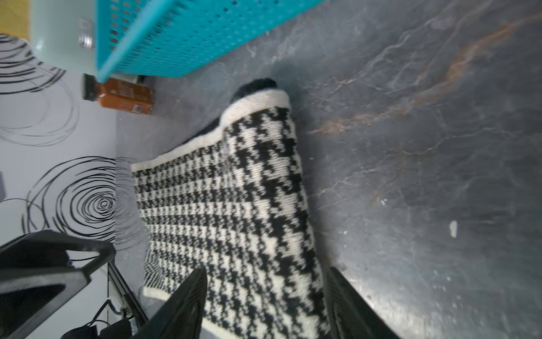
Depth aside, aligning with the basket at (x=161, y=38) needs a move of 3.9 inches left and 4.4 inches up.
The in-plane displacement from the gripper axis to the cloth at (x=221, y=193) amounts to 2.1 inches left and 1.3 inches down.
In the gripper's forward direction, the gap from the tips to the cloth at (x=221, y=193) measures 4.8 inches.
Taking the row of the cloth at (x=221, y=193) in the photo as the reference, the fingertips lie below it.
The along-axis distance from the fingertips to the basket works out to 5.7 inches.
